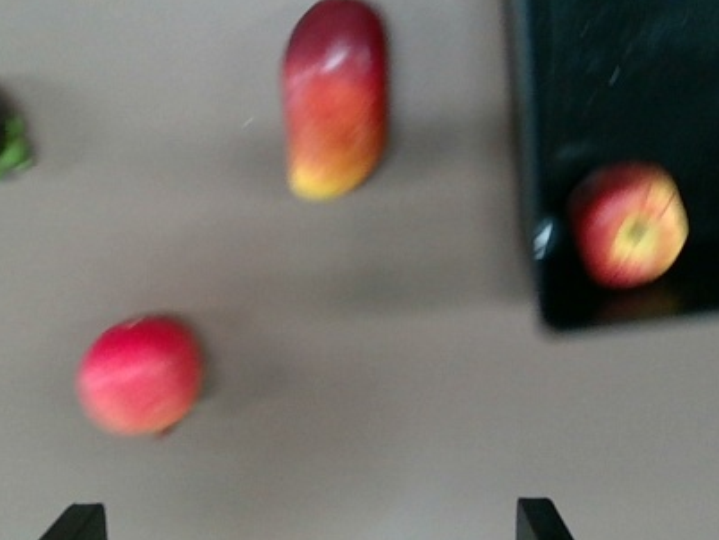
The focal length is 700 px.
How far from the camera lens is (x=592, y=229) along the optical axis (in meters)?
0.419

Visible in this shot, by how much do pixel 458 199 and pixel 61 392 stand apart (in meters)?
0.336

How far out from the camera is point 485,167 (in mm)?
463

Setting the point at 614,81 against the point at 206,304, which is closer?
the point at 614,81

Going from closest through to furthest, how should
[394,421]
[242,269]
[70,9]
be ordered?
1. [70,9]
2. [242,269]
3. [394,421]

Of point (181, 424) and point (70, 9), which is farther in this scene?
point (181, 424)

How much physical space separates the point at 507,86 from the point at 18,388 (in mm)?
424

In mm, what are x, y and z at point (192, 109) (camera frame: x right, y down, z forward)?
(-109, -104, 449)

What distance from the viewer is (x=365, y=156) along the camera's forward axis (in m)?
0.416

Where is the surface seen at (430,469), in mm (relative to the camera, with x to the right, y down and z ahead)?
(57, 160, 559)

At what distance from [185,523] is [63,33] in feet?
1.293

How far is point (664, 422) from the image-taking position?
0.540 m

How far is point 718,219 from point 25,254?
0.484 m

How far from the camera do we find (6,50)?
43.6 cm

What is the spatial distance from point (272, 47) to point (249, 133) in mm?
57

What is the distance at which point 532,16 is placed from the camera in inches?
16.64

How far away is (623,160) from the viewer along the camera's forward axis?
18.04 inches

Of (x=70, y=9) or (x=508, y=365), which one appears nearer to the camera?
(x=70, y=9)

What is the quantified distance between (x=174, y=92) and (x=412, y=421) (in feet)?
0.979

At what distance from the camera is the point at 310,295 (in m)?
0.500

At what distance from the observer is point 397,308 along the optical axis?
50.4 centimetres

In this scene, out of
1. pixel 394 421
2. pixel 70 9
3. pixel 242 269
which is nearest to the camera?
pixel 70 9

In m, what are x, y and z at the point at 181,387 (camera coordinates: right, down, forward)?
(-0.121, 0.080, 0.474)
